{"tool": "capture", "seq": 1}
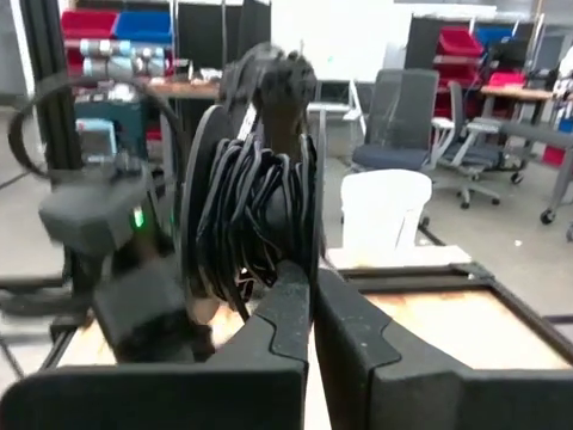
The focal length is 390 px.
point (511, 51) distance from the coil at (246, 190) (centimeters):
489
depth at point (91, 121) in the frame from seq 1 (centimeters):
213
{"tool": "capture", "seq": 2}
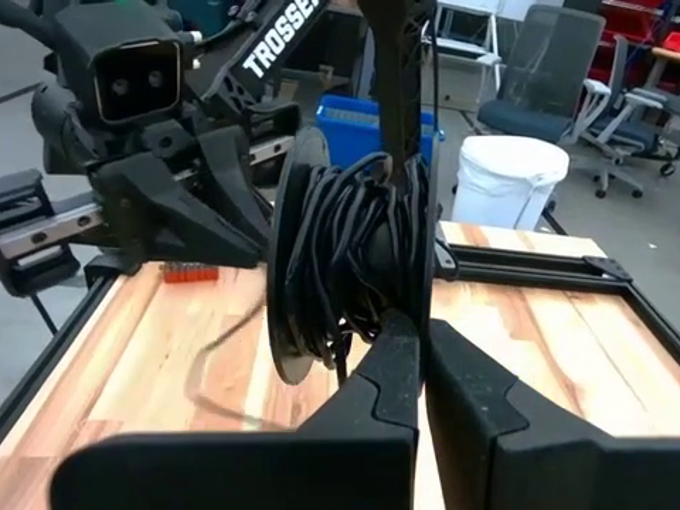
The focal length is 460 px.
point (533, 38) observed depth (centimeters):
273
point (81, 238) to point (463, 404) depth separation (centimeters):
17
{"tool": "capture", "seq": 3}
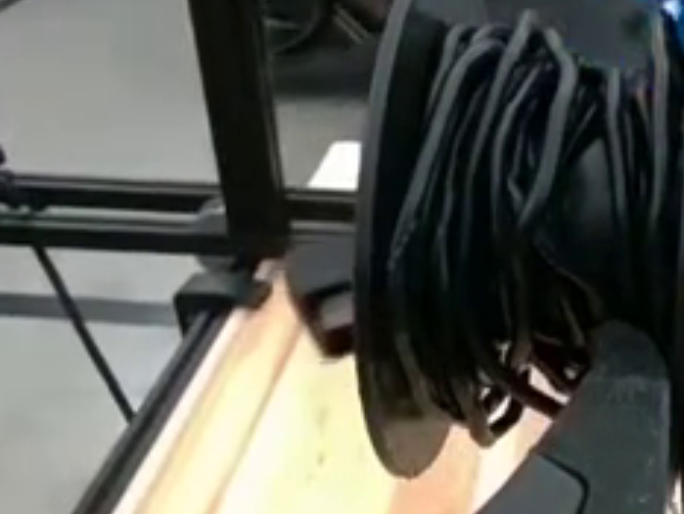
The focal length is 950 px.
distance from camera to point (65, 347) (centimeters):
196
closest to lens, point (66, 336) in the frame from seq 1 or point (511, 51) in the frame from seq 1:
point (66, 336) in the frame from seq 1
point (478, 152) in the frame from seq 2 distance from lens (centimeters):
171
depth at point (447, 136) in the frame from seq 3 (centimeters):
12
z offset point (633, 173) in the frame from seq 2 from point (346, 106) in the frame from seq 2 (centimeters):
156
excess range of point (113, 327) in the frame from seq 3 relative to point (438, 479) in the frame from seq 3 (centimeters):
145
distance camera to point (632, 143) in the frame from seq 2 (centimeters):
316
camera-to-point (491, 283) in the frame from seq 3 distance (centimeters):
12
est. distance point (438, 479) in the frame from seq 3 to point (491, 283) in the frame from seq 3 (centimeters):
42
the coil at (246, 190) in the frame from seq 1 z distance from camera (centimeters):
13
